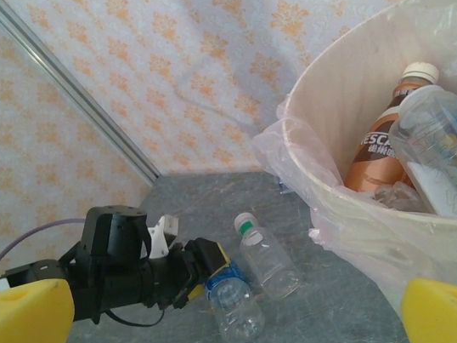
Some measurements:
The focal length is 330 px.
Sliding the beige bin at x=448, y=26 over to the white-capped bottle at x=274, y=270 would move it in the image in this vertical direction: down.
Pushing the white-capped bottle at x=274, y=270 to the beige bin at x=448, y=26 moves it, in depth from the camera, closer
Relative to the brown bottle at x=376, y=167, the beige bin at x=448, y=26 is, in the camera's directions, 7.7 centimetres to the right, 13.1 centimetres up and 2.2 centimetres forward.
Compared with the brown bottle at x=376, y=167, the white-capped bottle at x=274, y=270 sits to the left in the photo.
